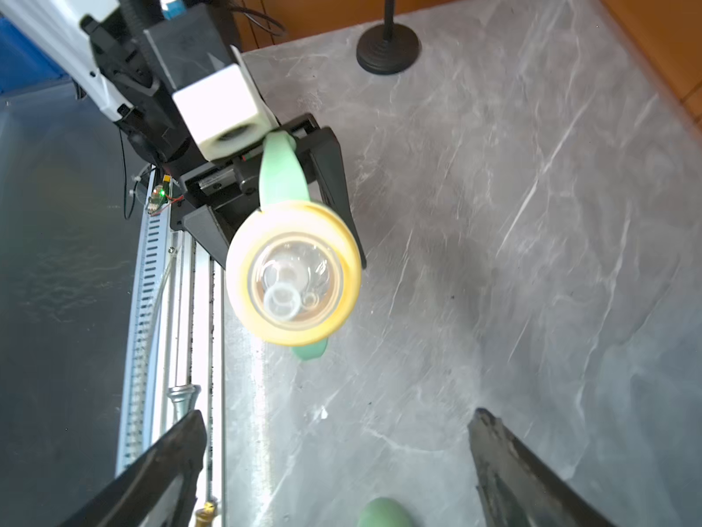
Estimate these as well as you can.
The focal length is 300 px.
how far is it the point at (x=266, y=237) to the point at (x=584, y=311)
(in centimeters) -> A straight line from the point at (x=266, y=237) to the point at (x=584, y=311) would be 41.8 cm long.
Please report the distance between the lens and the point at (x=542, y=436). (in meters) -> The point at (x=542, y=436) sits 0.336 m from the camera.
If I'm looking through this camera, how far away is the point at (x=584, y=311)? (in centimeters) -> From where the picture was taken, the point at (x=584, y=311) is about 37.7 cm away.
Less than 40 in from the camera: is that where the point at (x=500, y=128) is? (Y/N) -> Y
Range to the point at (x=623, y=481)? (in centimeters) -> The z-distance from the camera to the point at (x=623, y=481) is 32.0 cm.
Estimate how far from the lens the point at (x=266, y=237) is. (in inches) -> The depth of the point at (x=266, y=237) is 4.5 in.
